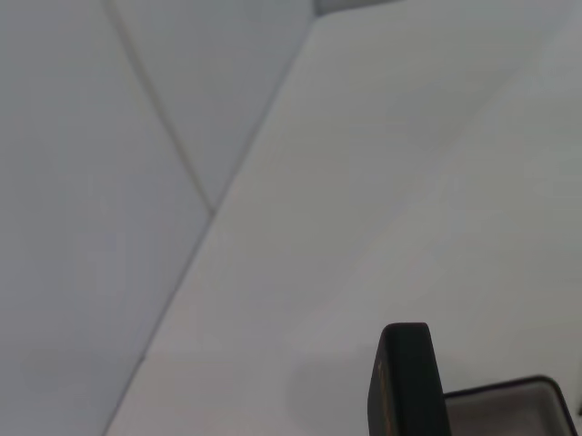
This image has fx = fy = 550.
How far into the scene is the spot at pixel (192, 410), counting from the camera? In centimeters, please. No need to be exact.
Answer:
39 centimeters
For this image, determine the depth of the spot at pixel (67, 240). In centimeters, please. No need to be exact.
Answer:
36 centimeters
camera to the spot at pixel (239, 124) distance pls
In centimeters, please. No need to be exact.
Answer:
56 centimeters
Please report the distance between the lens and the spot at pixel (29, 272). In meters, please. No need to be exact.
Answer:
0.33 meters
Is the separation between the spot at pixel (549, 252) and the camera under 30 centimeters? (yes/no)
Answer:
no
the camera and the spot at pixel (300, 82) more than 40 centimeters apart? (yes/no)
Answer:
yes
